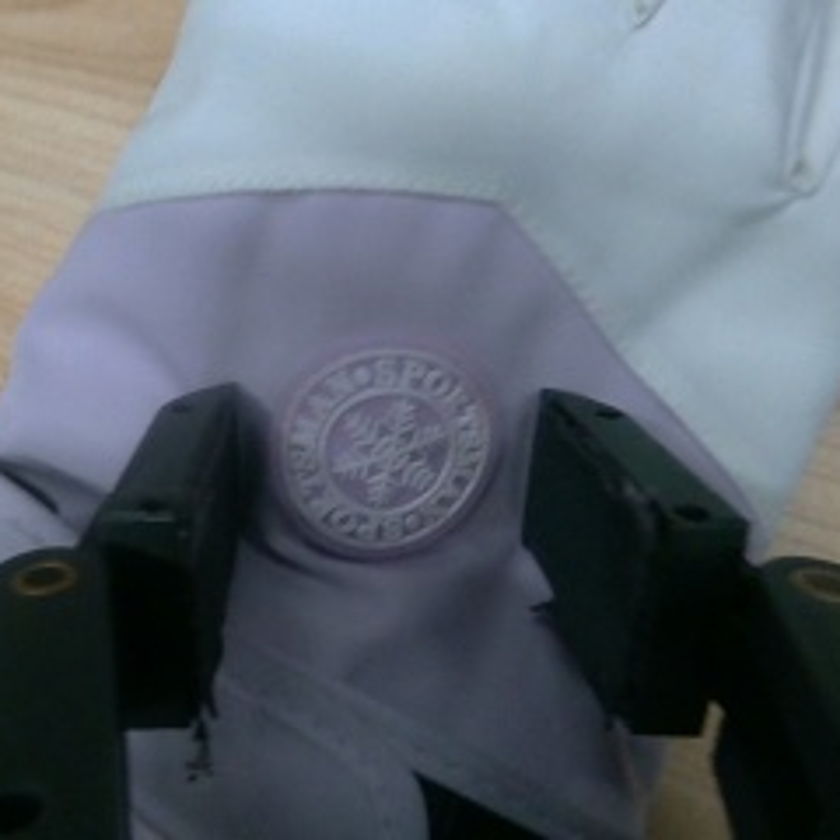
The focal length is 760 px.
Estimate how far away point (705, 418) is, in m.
0.10
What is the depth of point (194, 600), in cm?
6.7
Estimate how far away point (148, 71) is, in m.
0.14
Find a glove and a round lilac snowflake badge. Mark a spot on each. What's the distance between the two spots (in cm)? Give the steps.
Glove: at (680, 138), depth ~ 9.5 cm
Round lilac snowflake badge: at (386, 418), depth ~ 9.0 cm
Offset in the image plane ~ 5.2 cm
Depth offset = 9.5 - 9.0 = 0.5 cm
Distance = sqrt(offset in the image plane**2 + depth offset**2) = sqrt(5.2**2 + 0.5**2) = 5.2 cm
